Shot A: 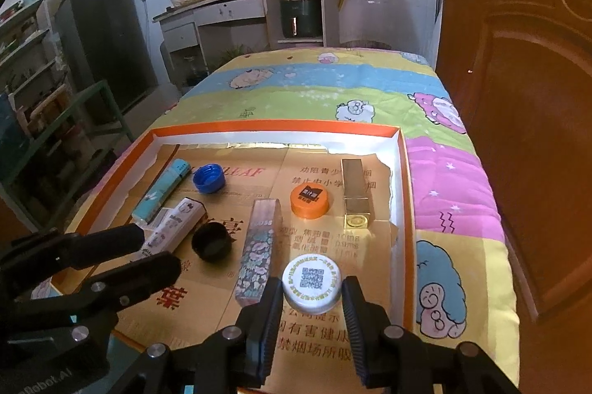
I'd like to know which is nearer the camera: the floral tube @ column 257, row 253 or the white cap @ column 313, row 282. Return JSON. {"answer": "white cap"}
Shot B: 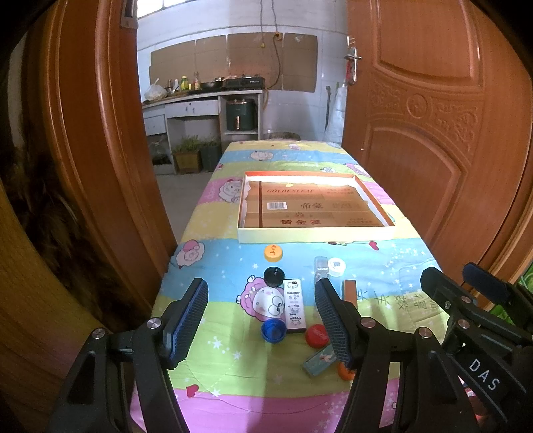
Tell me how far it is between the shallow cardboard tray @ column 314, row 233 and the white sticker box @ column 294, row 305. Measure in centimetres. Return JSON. {"answer_cm": 13.4}
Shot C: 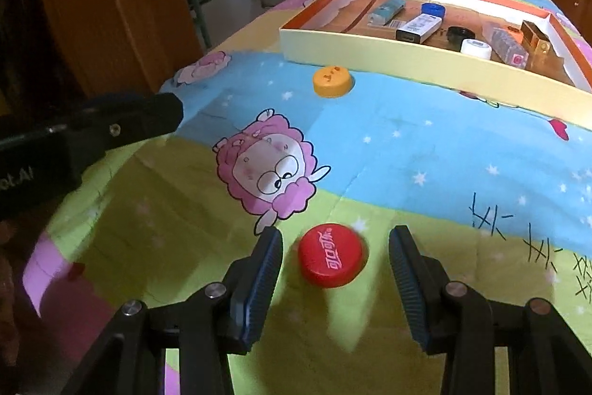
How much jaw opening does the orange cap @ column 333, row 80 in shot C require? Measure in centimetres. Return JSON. {"answer_cm": 3.2}
